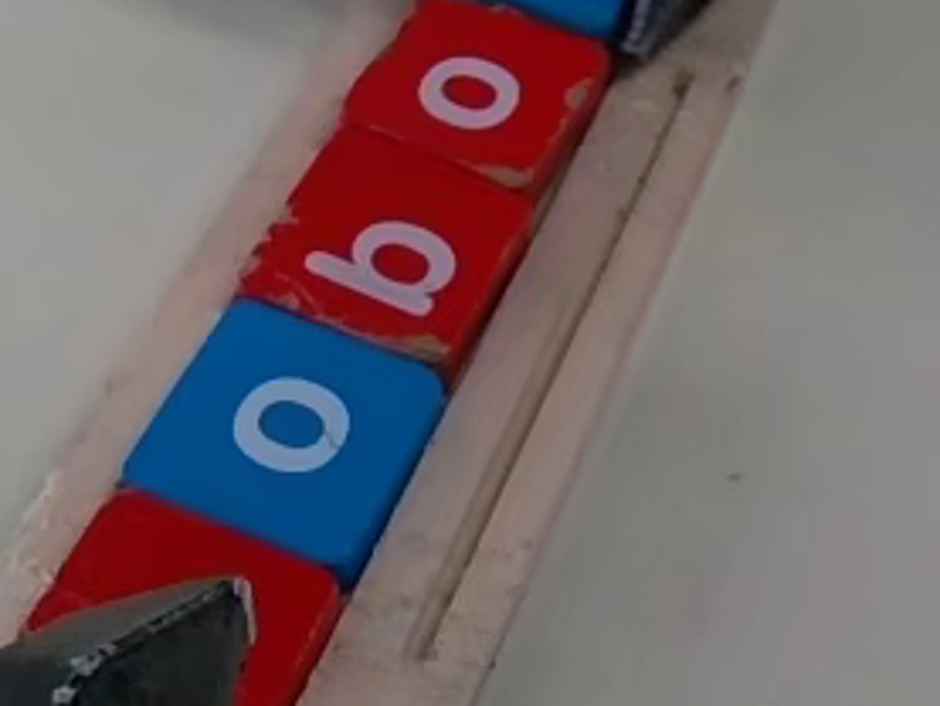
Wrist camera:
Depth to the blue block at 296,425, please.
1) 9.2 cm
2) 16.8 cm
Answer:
2
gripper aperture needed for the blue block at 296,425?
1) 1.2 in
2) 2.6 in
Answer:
1
